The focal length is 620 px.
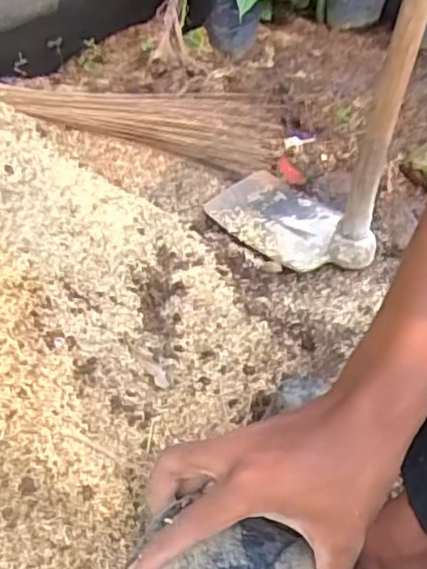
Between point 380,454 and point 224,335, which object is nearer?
point 380,454

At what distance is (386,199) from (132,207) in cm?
44.3

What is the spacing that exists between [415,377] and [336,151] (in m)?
0.993

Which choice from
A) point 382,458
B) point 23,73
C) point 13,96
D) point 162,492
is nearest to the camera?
point 382,458

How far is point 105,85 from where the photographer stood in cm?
160.6

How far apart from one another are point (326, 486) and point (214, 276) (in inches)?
26.30

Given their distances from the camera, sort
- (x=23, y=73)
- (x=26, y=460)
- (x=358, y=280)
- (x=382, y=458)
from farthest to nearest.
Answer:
(x=23, y=73), (x=358, y=280), (x=26, y=460), (x=382, y=458)

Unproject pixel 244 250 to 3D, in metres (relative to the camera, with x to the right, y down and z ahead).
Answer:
(0.050, -0.050, 1.038)

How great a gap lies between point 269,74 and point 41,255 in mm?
952

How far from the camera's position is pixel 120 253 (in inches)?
37.78

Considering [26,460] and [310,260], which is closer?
[26,460]

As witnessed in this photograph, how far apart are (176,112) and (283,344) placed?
0.478m

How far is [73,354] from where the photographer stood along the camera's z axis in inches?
27.84

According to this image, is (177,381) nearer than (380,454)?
No

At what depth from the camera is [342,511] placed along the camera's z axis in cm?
32.6

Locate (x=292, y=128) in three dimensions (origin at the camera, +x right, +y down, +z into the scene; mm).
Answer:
(160, -308, 1348)

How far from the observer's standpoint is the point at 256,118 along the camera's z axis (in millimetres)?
1162

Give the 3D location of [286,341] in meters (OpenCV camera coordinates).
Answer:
(0.103, 0.085, 0.881)

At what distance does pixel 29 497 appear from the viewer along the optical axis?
518 mm

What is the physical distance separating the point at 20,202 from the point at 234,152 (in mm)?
433

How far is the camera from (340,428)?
33.6 cm

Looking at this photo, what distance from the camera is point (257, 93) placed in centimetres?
153.3

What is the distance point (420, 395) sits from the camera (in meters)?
0.333
